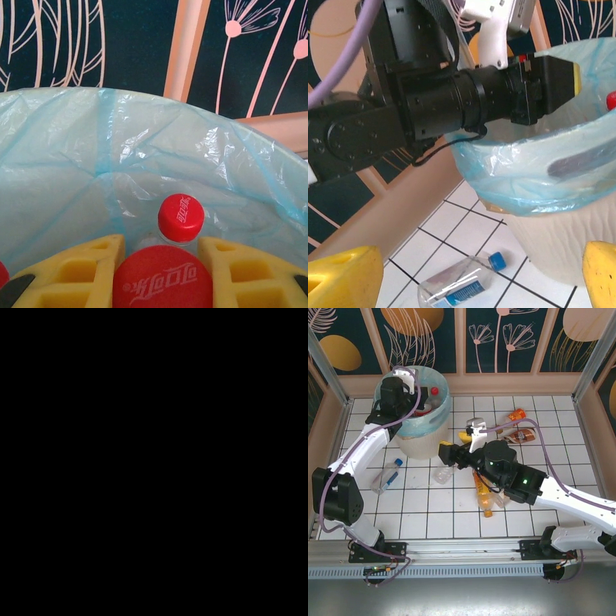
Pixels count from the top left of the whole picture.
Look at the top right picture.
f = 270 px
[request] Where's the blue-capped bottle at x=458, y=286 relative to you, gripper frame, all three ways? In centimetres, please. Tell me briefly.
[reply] 3.1 cm left, 32.2 cm down and 23.9 cm forward from the fingertips.
